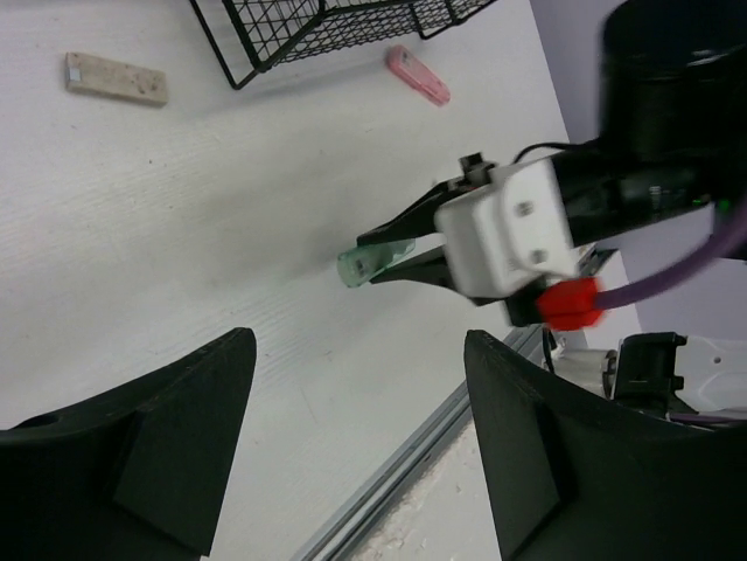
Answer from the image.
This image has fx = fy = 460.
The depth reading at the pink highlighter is 45 cm.
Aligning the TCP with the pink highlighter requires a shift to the right.
